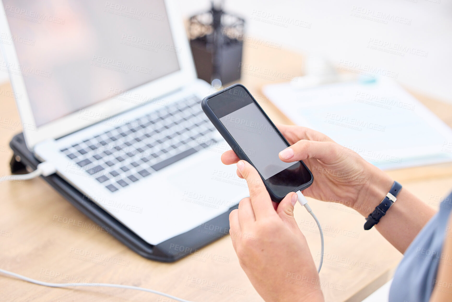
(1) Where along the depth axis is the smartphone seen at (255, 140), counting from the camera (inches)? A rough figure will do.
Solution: 23 inches
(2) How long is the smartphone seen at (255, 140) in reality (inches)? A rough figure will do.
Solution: 5 inches
